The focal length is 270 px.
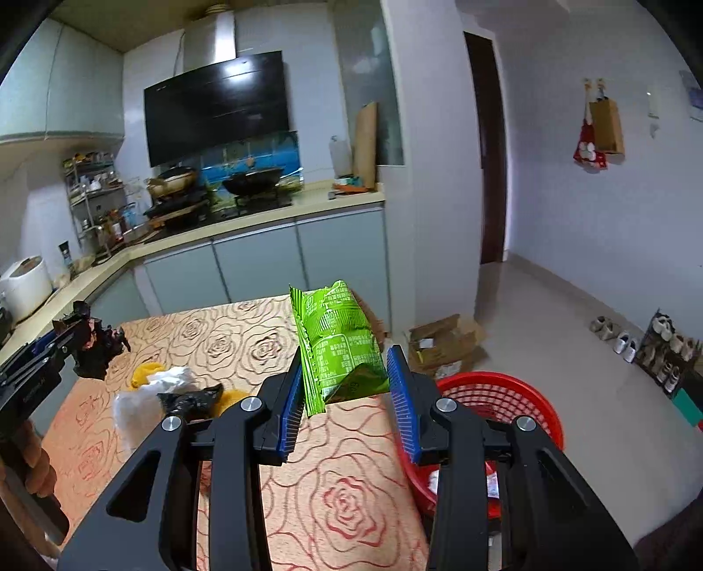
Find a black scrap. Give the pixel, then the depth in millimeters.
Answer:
[193,399], 266 millimeters

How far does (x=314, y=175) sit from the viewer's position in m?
1.52

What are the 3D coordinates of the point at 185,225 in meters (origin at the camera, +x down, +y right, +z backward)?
(-0.295, -0.771, -1.082)

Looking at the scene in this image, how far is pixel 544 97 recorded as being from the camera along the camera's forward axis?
1176 millimetres

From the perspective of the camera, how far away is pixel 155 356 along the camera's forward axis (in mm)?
427

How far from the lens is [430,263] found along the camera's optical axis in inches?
39.12

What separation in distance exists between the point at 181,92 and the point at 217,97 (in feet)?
0.78

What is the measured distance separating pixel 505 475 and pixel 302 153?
1.66 m

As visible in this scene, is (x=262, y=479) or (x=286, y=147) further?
(x=286, y=147)

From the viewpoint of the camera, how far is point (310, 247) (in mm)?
1131

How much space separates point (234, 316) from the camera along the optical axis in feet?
1.77

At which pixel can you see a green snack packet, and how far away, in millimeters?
(338, 342), 103 millimeters

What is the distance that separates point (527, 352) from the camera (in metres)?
1.17

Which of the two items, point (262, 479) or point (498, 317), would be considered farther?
point (498, 317)

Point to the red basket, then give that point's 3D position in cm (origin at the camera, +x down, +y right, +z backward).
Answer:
[518, 395], at (14.8, 23.3, -29.8)

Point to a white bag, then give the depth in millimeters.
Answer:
(145, 395), 234 millimeters

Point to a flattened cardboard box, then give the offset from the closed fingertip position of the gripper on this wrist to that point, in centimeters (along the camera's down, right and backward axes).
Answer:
(443, 342), offset (18.2, 38.2, -91.2)

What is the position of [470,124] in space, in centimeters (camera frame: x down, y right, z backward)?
(-59.7, 44.3, -78.3)

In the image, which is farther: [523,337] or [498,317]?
[498,317]

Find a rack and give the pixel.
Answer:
(659, 347)

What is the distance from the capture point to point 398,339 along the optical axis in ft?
4.44

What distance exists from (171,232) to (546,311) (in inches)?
86.53

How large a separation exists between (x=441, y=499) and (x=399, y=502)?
21.5cm
